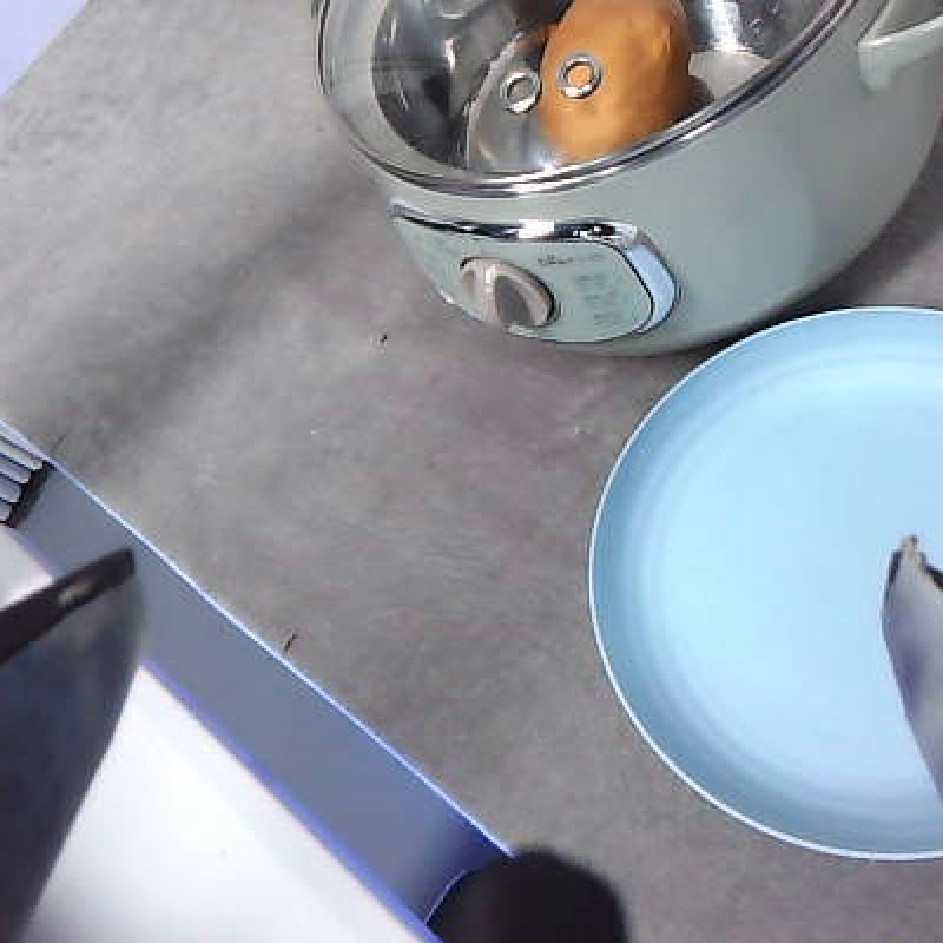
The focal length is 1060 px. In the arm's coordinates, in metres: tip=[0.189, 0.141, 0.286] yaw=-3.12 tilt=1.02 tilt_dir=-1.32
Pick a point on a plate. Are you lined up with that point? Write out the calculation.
Plate: pixel (842, 434)
Spot straight below the gripper: (811, 916)
Error right in the image: about 0.040 m
Error up in the image: about 0.165 m
Image right, in the arm's axes = (cos(yaw), sin(yaw)) = (cos(-3.12), sin(-3.12)) = (-1.000, -0.022)
Image up, in the arm's axes = (-sin(yaw), cos(yaw)) = (0.022, -1.000)
Move = error right * image right + error up * image up = 0.040 * (-1.000, -0.022) + 0.165 * (0.022, -1.000) = (-0.036, -0.166) m
Target = tip + move = (0.189, 0.141) + (-0.036, -0.166) = (0.153, -0.025) m
Length of the move = sqrt((-0.036)^2 + (-0.166)^2) = 0.170 m
Lined up (within 0.02 m)? 0.170 >= 0.02, so no
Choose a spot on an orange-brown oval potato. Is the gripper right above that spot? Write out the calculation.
Orange-brown oval potato: pixel (628, 22)
Spot straight below the gripper: (811, 916)
Error right in the image: about -0.010 m
Error up in the image: about 0.310 m
Image right, in the arm's axes = (cos(yaw), sin(yaw)) = (cos(-3.12), sin(-3.12)) = (-1.000, -0.022)
Image up, in the arm's axes = (-sin(yaw), cos(yaw)) = (0.022, -1.000)
Move = error right * image right + error up * image up = -0.010 * (-1.000, -0.022) + 0.310 * (0.022, -1.000) = (0.017, -0.310) m
Target = tip + move = (0.189, 0.141) + (0.017, -0.310) = (0.206, -0.169) m
Length of the move = sqrt(0.017^2 + (-0.310)^2) = 0.310 m
Lined up (within 0.02 m)? 0.310 >= 0.02, so no
